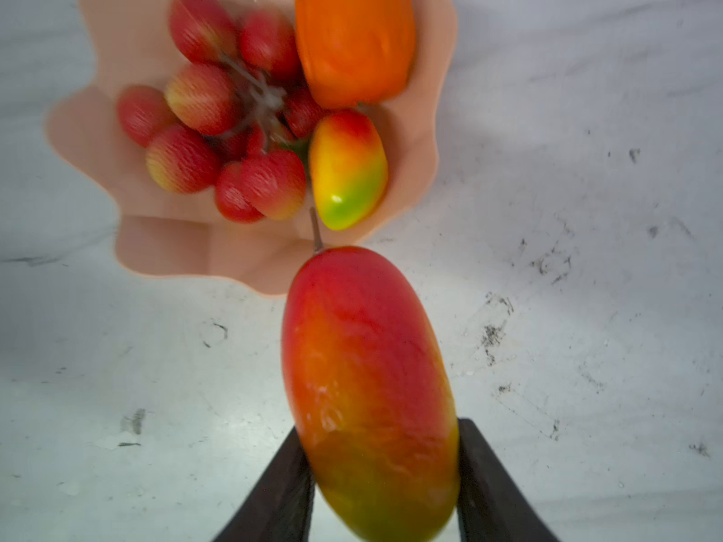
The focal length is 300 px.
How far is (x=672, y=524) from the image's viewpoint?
0.654ft

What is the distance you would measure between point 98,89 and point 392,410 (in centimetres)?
27.5

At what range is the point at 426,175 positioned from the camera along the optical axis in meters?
0.167

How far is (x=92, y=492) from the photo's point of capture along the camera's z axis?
0.253 metres

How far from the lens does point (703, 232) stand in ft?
0.676

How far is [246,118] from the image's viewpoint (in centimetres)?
18.9

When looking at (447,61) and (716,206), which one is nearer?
(447,61)

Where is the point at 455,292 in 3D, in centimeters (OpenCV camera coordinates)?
(7.2, 1.5, 22.7)

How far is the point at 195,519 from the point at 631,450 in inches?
12.60

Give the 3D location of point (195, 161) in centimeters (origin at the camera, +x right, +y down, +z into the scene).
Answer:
(-9.9, -6.3, 18.9)

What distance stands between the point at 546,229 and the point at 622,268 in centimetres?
6.0

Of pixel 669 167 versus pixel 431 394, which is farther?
pixel 669 167

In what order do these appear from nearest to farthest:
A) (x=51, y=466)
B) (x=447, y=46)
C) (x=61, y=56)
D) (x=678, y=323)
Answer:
(x=447, y=46), (x=678, y=323), (x=51, y=466), (x=61, y=56)

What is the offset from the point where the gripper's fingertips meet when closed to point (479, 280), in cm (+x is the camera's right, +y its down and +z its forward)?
(8.4, -4.1, 12.9)

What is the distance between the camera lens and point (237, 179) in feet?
0.630

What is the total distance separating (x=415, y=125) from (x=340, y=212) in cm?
7.7

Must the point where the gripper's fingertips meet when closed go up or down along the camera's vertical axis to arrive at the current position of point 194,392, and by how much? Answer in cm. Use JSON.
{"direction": "down", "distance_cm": 4.0}

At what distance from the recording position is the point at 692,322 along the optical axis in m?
0.204

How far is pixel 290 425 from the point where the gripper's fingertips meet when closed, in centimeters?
16.4

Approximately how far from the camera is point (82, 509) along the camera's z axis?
0.253 m

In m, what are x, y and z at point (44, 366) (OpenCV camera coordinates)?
(-0.255, 0.071, 0.265)

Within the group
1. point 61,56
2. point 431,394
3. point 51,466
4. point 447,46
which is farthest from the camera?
point 61,56

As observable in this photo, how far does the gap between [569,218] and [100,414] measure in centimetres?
39.0

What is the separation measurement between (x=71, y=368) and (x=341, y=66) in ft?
0.982

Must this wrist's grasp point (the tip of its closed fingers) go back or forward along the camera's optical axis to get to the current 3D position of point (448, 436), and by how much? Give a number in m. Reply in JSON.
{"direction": "back", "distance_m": 0.020}

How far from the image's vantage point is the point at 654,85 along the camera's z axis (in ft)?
0.708

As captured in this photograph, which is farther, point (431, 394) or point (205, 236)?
point (205, 236)
